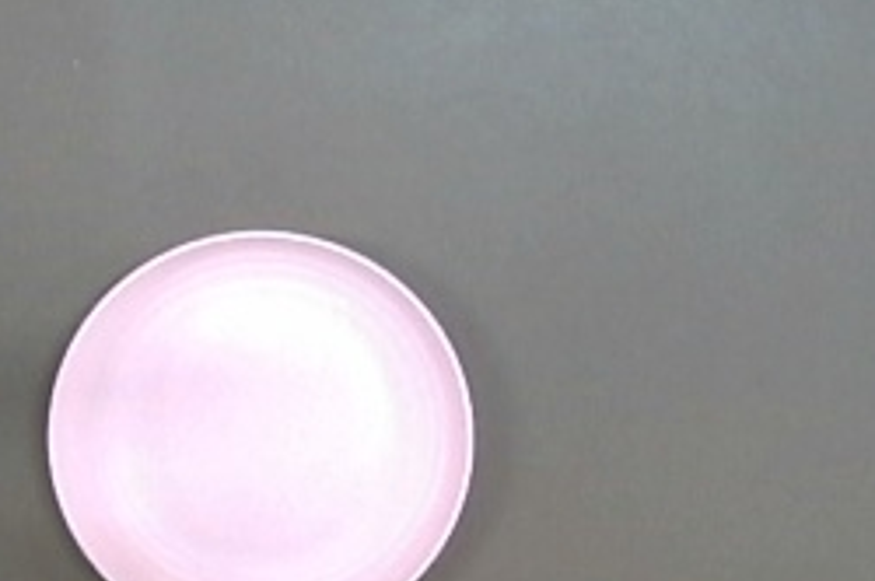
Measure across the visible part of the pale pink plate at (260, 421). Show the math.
Actual size ≈ 19.6 cm
Edge pixels: (50, 439), (470, 439)
Apparent size = 470 − 50 = 420 px
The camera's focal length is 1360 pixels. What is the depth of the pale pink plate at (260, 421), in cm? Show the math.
Distance from the camera = focal length × actual size ÷ apparent size = 1360 × 19.6 ÷ 420 = 63.5 cm
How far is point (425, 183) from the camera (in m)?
0.640
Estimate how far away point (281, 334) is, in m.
0.641
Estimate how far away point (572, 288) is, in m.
0.651
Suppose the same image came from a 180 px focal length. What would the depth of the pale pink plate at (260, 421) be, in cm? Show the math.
Distance from the camera = focal length × actual size ÷ apparent size = 180 × 19.6 ÷ 420 = 8.4 cm
